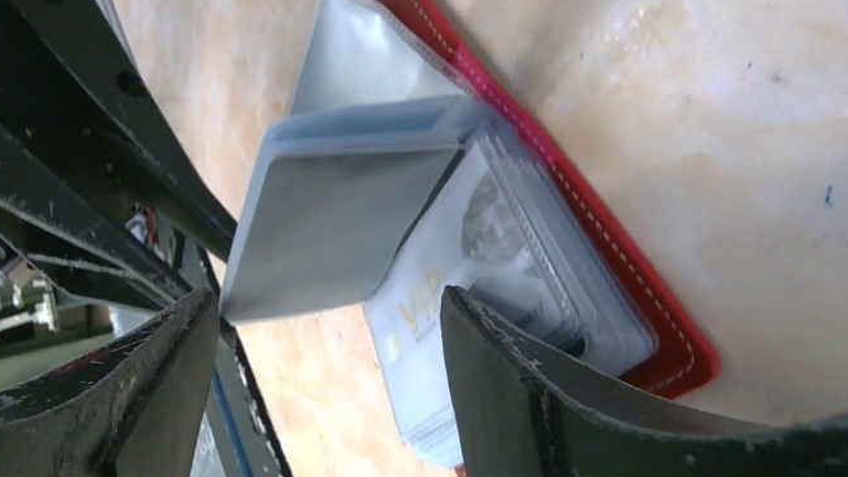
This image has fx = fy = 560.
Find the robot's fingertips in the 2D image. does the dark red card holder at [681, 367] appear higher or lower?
Lower.
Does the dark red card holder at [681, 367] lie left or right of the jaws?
Right.
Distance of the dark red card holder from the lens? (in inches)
4.5 in.
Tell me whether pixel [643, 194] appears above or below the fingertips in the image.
Above.
